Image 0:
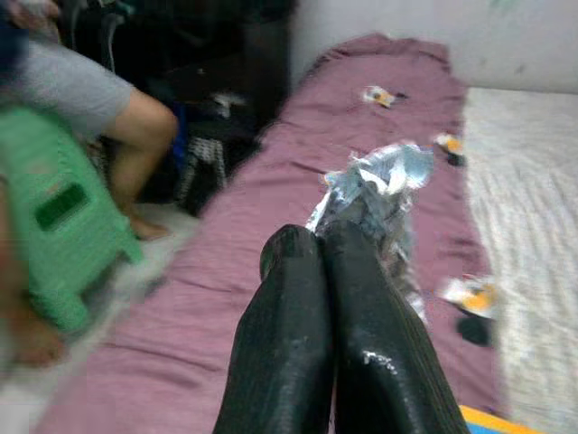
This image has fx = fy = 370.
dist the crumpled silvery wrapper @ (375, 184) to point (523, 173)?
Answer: Roughly 82.5 cm
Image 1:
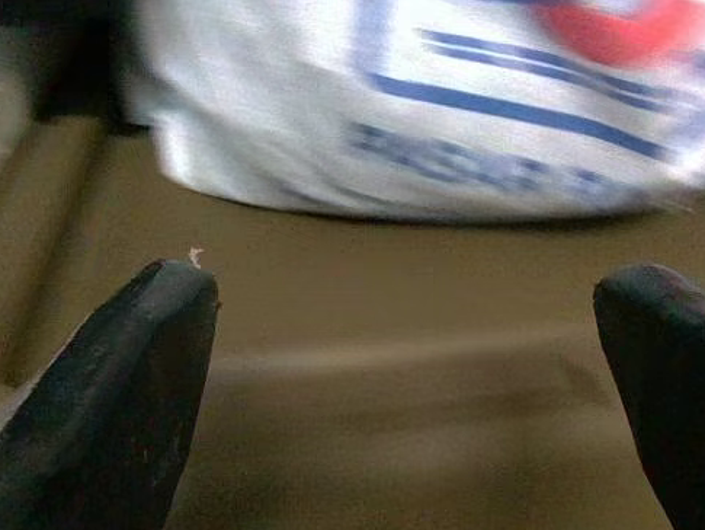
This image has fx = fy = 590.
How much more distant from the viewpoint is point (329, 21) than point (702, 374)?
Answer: Roughly 11.8 cm
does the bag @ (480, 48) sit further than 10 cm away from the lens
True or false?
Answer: True
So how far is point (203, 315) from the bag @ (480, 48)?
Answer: Roughly 13.5 cm
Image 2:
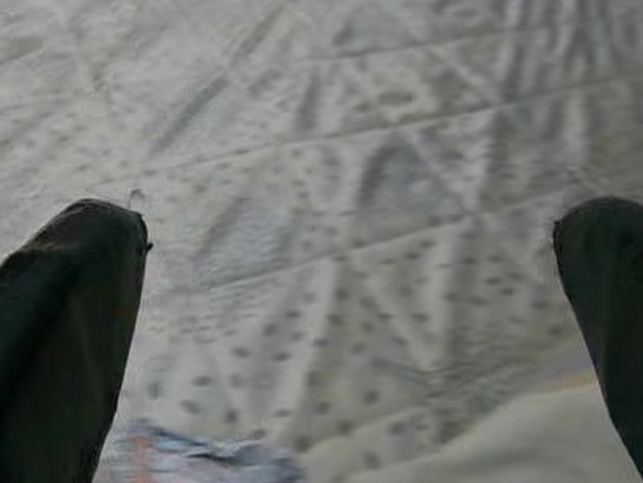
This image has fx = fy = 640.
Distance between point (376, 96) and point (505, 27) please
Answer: Roughly 18.4 cm
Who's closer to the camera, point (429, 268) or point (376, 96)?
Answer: Point (429, 268)
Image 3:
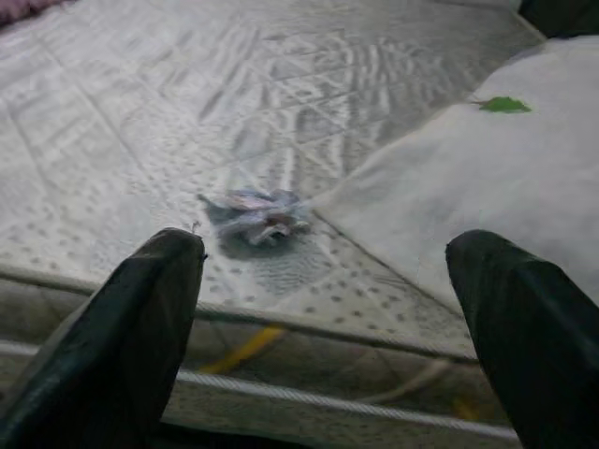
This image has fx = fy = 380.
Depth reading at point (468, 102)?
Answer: Roughly 39.0 cm
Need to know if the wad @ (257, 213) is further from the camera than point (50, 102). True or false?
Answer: False
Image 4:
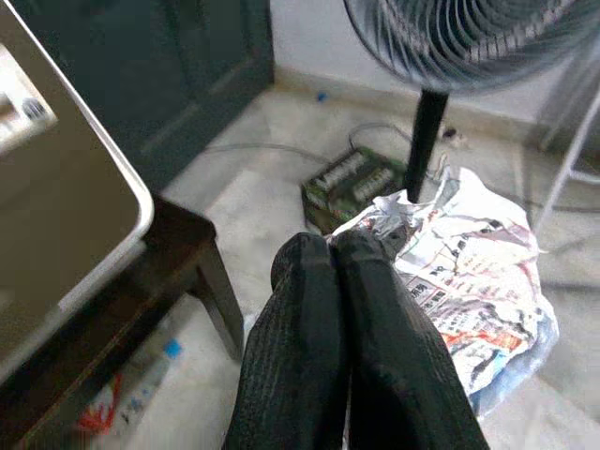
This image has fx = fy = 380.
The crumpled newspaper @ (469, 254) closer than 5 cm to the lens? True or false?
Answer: False
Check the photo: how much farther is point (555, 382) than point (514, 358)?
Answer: Roughly 60.9 cm
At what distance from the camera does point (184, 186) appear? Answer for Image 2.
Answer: Roughly 39.8 cm
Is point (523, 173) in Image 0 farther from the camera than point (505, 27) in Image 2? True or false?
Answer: True
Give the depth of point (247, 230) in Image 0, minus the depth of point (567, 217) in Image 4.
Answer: -33.3 cm
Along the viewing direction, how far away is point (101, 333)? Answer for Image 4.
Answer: Roughly 37.4 cm
